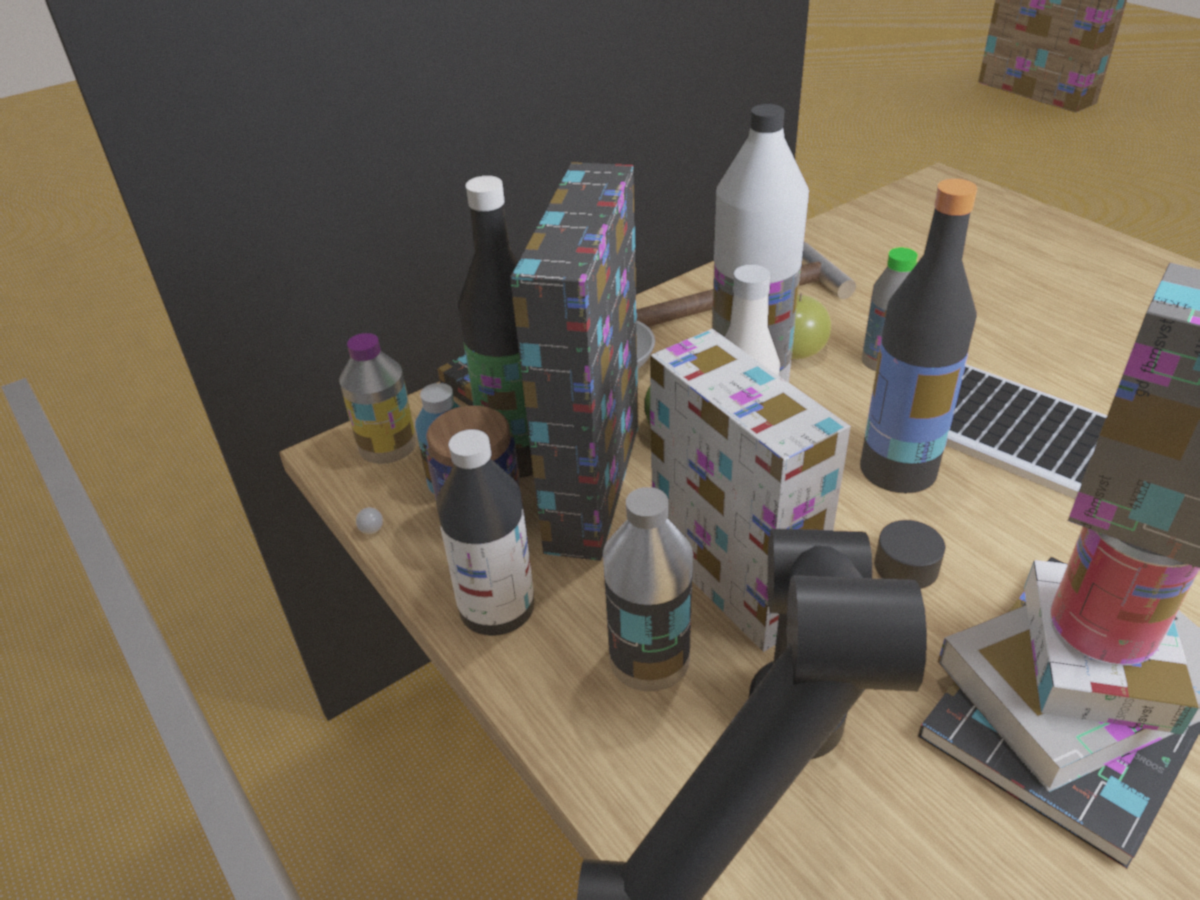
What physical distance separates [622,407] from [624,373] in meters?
0.033

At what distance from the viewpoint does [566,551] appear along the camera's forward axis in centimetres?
89.1

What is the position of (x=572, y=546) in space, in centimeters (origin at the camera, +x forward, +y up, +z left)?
(88.5, -8.8, 2.5)

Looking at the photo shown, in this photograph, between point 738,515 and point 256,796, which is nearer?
point 738,515

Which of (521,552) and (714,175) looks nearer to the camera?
(521,552)

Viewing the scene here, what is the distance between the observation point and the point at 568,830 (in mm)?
706

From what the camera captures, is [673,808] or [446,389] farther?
[446,389]

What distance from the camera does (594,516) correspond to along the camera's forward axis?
85.4 centimetres

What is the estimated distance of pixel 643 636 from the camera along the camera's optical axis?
28.94 inches

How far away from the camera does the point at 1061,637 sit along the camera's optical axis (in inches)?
27.73

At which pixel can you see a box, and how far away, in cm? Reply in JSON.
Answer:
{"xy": [739, 467], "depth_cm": 72.1}

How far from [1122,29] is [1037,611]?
4.683 meters

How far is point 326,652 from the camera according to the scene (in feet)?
5.487

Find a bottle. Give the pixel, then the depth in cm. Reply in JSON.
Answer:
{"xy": [761, 228], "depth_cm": 91.7}

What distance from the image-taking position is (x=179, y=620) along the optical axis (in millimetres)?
1966

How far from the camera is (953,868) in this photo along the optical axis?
66.0cm

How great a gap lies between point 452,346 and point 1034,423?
2.805 feet

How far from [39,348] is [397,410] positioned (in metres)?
2.281

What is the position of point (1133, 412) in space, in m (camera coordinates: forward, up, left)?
(0.572, 0.022, -0.316)
